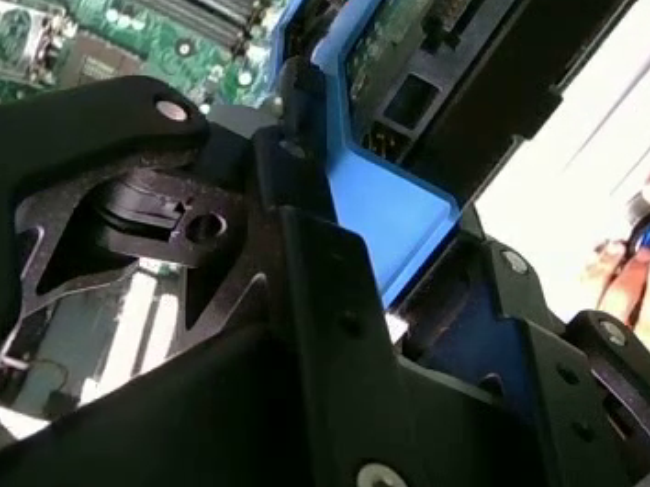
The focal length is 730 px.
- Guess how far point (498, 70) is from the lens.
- I'd estimate 12.5 cm.
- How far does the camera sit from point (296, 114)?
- 13.6 cm, roughly.
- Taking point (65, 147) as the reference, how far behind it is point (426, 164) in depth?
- It's 4.7 cm farther away.
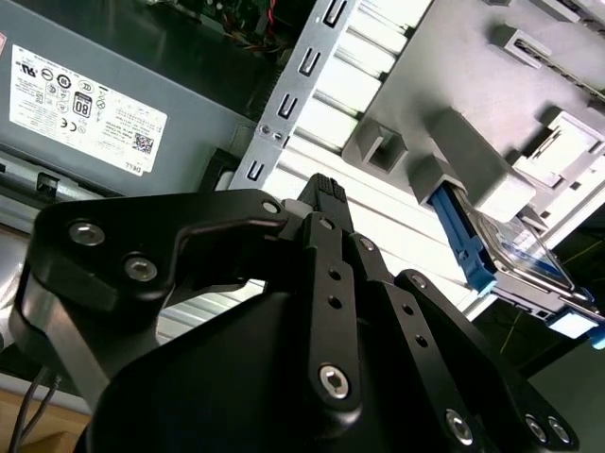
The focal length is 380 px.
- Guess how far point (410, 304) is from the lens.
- I'd estimate 9.9 cm.
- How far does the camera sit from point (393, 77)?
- 32.4 cm, roughly.
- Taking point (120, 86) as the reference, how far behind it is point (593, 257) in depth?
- It's 122.6 cm farther away.
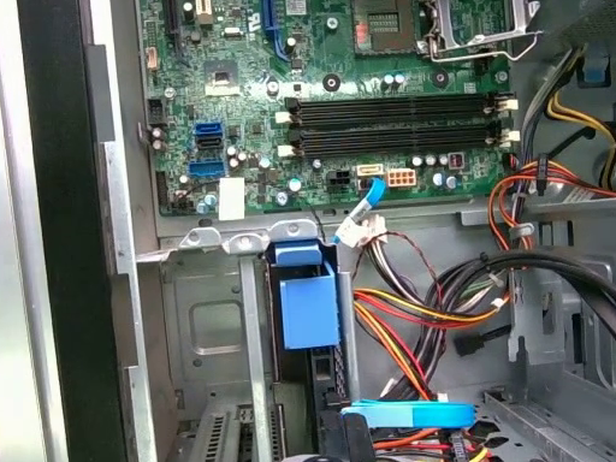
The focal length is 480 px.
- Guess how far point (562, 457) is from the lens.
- I'd estimate 24.6 cm.
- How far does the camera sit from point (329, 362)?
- 18.4 cm, roughly.
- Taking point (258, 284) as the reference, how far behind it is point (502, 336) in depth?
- It's 16.6 cm farther away.
